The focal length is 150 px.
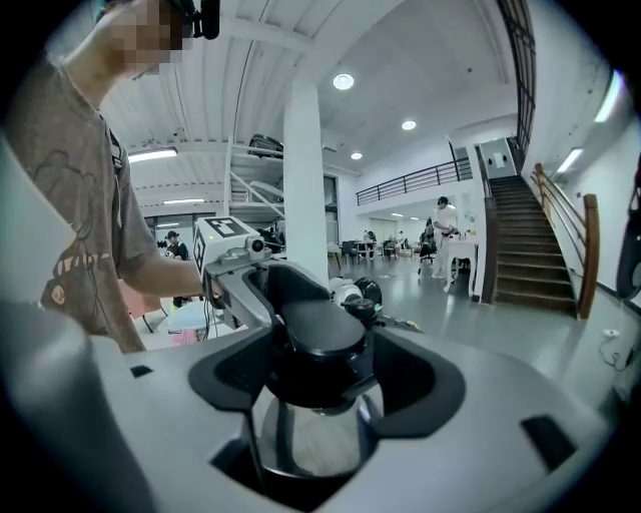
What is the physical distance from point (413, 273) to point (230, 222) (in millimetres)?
3803

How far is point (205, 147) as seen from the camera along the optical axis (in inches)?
71.97

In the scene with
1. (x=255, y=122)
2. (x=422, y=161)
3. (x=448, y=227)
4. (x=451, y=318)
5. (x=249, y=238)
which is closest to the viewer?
(x=249, y=238)

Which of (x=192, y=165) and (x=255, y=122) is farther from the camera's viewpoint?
(x=192, y=165)

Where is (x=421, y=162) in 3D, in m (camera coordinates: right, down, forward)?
(4.000, -3.592, 4.778)

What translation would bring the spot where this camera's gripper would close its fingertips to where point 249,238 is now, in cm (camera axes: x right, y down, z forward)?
(-9.0, -7.3, 8.9)

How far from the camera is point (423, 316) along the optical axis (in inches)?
54.55

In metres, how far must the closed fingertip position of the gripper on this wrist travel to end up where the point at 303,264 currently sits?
0.966

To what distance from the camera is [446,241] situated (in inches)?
91.60

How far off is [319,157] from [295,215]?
0.528 metres

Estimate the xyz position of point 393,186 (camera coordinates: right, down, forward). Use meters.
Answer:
(3.137, -2.864, 5.805)

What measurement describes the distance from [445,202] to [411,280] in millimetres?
1580

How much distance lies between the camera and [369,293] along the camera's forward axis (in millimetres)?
1452

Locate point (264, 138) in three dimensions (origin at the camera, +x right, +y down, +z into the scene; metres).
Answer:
(-0.481, -1.000, 1.083)

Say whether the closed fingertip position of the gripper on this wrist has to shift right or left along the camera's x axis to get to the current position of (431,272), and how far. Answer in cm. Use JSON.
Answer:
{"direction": "right", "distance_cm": 262.0}

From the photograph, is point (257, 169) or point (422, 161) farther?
point (422, 161)

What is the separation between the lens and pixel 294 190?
1011 millimetres

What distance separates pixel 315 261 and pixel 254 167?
3.542ft

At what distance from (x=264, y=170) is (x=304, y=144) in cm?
55.9

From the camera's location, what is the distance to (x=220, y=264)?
168mm

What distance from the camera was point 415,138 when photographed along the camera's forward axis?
15.188 ft

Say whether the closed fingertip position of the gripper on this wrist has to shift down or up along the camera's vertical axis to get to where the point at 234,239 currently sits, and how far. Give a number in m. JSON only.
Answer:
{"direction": "up", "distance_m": 0.071}

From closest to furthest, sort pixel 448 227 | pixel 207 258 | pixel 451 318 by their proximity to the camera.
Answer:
1. pixel 207 258
2. pixel 451 318
3. pixel 448 227

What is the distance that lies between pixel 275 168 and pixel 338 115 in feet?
15.919

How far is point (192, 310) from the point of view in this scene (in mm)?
833

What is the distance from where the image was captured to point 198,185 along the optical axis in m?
3.383

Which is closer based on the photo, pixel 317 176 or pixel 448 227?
pixel 317 176
